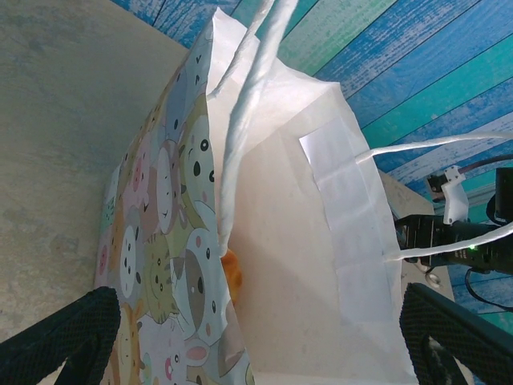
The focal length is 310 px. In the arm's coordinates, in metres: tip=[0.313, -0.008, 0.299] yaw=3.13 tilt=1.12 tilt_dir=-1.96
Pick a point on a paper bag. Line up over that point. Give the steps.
Paper bag: pixel (304, 265)
Spot straight below the gripper: (211, 314)
Gap right in the image ≈ 0.121 m
Gap up in the image ≈ 0.057 m
Image right, in the arm's axes = (cos(yaw), sin(yaw)) = (cos(3.13), sin(3.13)) = (-1.000, 0.012)
Image up, in the arm's axes = (-sin(yaw), cos(yaw)) = (-0.012, -1.000)
Move = gap right × image right + gap up × image up = 0.121 × (-1.000, 0.012) + 0.057 × (-0.012, -1.000) = (-0.122, -0.056) m
New position = tip + move = (0.313, -0.008) + (-0.122, -0.056) = (0.191, -0.064) m
Distance to move = √((-0.122)² + (-0.056)²) = 0.134 m
Lined up to begin with (within 0.02 m)? 0.134 ≥ 0.02, so no
